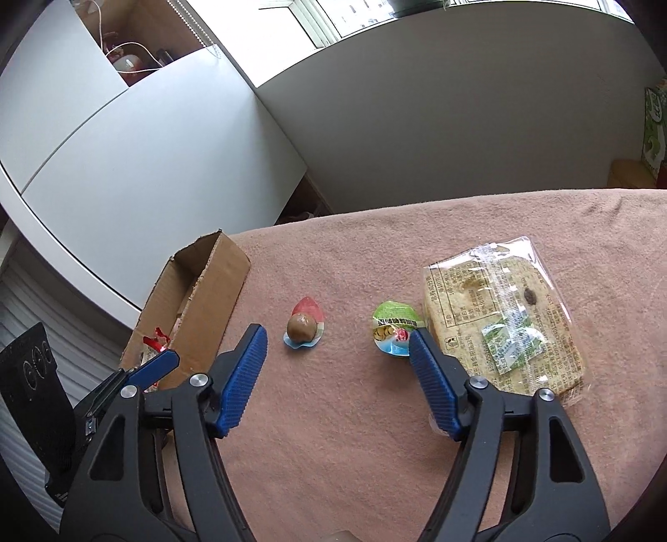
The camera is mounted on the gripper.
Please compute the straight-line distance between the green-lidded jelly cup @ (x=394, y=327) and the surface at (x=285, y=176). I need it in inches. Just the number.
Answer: 25.5
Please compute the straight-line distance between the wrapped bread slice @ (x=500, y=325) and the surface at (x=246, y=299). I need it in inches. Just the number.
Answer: 10.6
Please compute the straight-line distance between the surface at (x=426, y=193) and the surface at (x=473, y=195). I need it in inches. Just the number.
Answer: 5.7
